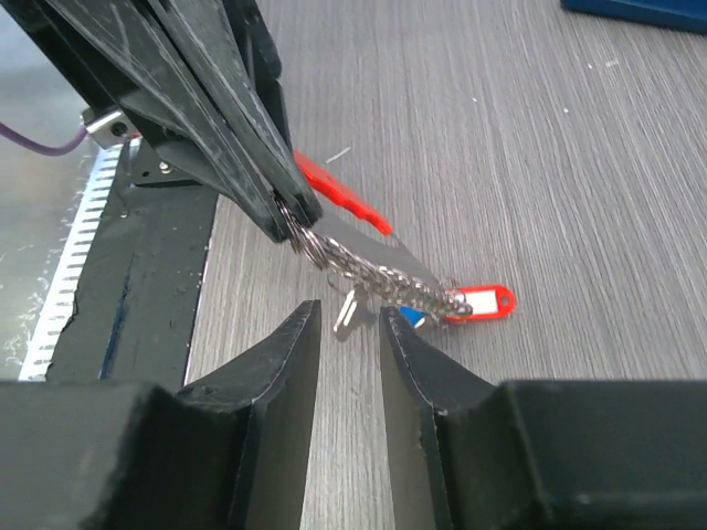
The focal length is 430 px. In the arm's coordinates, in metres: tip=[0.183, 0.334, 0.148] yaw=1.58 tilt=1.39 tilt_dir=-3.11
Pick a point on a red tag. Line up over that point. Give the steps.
Red tag: pixel (486, 299)
Where the gripper would land: (376, 399)
Offset right in the image ≈ 0.068 m
Offset up in the image ≈ 0.049 m
Image right, in the arm's axes = (cos(yaw), sin(yaw)) = (cos(1.58), sin(1.58)) = (-0.009, 1.000)
Image up, in the arm's axes = (-sin(yaw), cos(yaw)) = (-1.000, -0.009)
Move = offset right × image right + offset up × image up = 0.068 × (-0.009, 1.000) + 0.049 × (-1.000, -0.009) = (-0.050, 0.068) m
Goal = tip + move = (0.183, 0.334) + (-0.050, 0.068) = (0.133, 0.402) m
Length of the move = √((-0.050)² + 0.068²) = 0.084 m
Lined up before the move (within 0.02 m)? 0.084 ≥ 0.02, so no
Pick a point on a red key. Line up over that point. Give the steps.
Red key: pixel (337, 197)
Where the gripper would land: (376, 399)
Offset right in the image ≈ -0.007 m
Offset up in the image ≈ 0.064 m
Image right, in the arm's axes = (cos(yaw), sin(yaw)) = (cos(1.58), sin(1.58)) = (-0.009, 1.000)
Image up, in the arm's axes = (-sin(yaw), cos(yaw)) = (-1.000, -0.009)
Move = offset right × image right + offset up × image up = -0.007 × (-0.009, 1.000) + 0.064 × (-1.000, -0.009) = (-0.064, -0.008) m
Goal = tip + move = (0.183, 0.334) + (-0.064, -0.008) = (0.119, 0.326) m
Length of the move = √((-0.064)² + (-0.008)²) = 0.064 m
Lined up before the move (within 0.02 m)? 0.064 ≥ 0.02, so no
